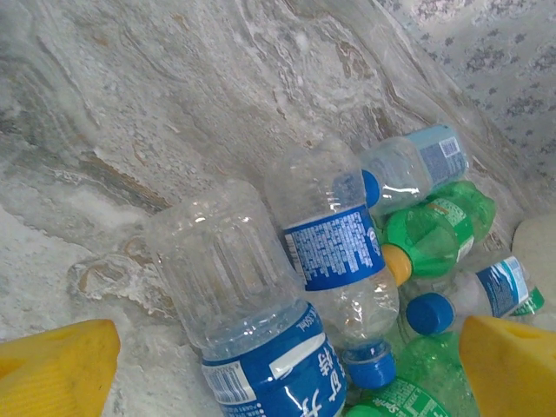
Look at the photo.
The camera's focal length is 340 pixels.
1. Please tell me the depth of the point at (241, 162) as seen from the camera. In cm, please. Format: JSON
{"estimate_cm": 23.9}
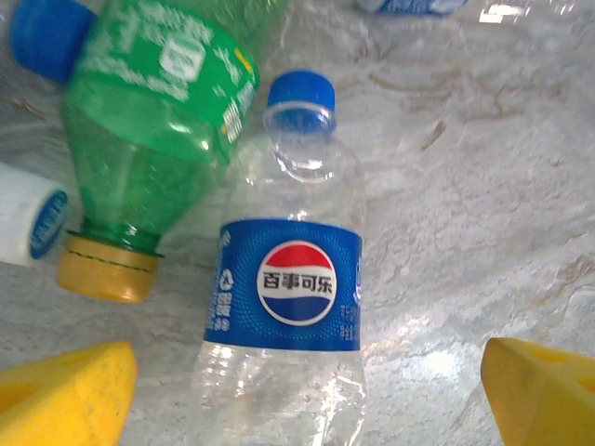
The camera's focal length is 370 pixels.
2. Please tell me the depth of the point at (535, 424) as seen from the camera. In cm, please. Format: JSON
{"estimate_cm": 7.3}
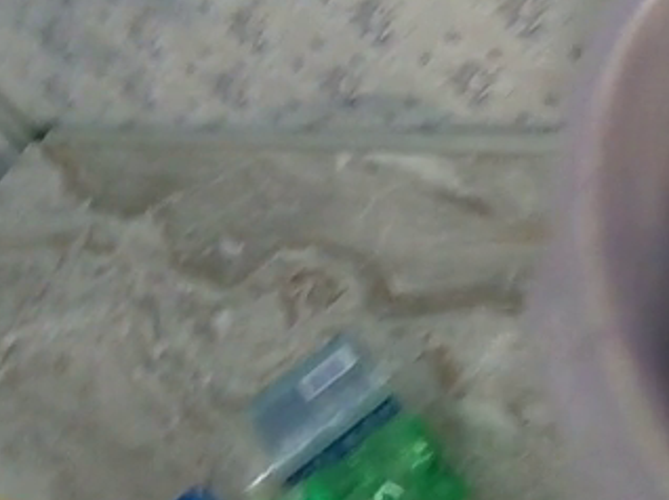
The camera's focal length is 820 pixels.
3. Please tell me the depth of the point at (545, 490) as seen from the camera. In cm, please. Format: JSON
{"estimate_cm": 44.2}
